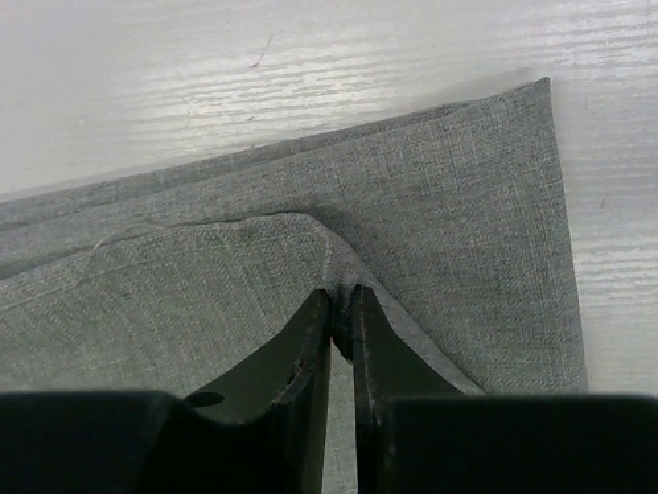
**Question:** Give the depth of the spot at 94,17 relative to the camera. Answer in a sentence.
**Answer:** From the lens, the spot at 94,17 is about 17.8 centimeters away.

**Question:** Give the depth of the spot at 173,127 relative to the camera. Answer in a sentence.
**Answer:** From the lens, the spot at 173,127 is about 18.1 centimeters away.

**Question:** Give the depth of the spot at 558,214 relative to the camera. Answer in a sentence.
**Answer:** From the lens, the spot at 558,214 is about 15.4 centimeters away.

**Question:** Give the depth of the spot at 652,136 relative to the camera. Answer in a sentence.
**Answer:** From the lens, the spot at 652,136 is about 14.6 centimeters away.

**Question:** Give the depth of the spot at 389,152 relative to the camera. Answer in a sentence.
**Answer:** From the lens, the spot at 389,152 is about 15.5 centimeters away.

**Question:** Give the depth of the spot at 90,99 relative to the camera. Answer in a sentence.
**Answer:** From the lens, the spot at 90,99 is about 18.6 centimeters away.

**Question:** Range to the spot at 278,374? Answer in a sentence.
**Answer:** From the viewpoint of this photo, the spot at 278,374 is 8.8 centimeters away.

**Question:** what's the real distance the spot at 558,214 to the spot at 278,374
Answer in a sentence.
**Answer:** The distance of the spot at 558,214 from the spot at 278,374 is about 10.6 centimeters.

